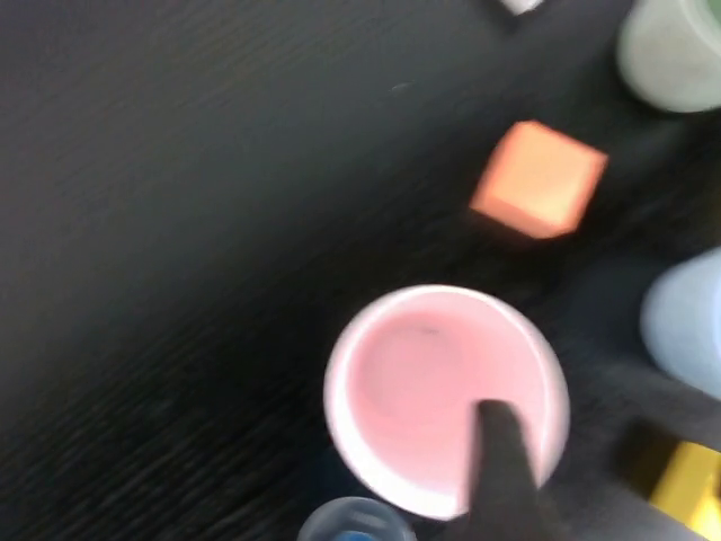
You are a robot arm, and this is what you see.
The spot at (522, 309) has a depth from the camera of 33.7 centimetres.
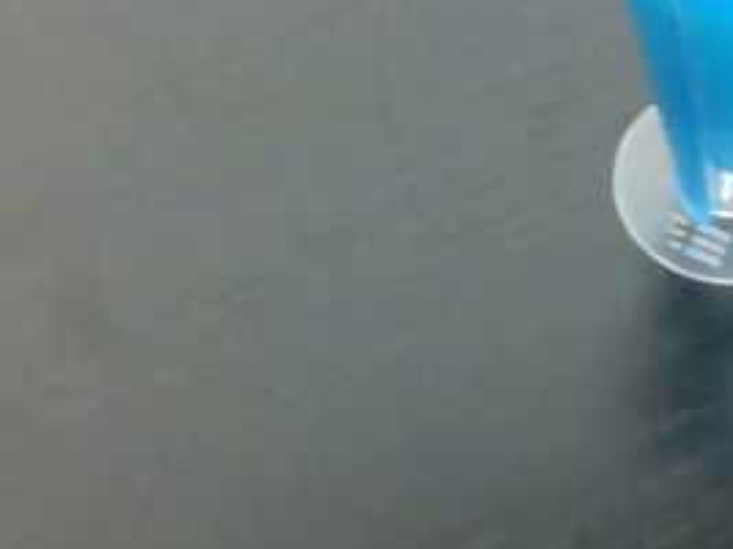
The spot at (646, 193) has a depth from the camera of 38.8 centimetres.
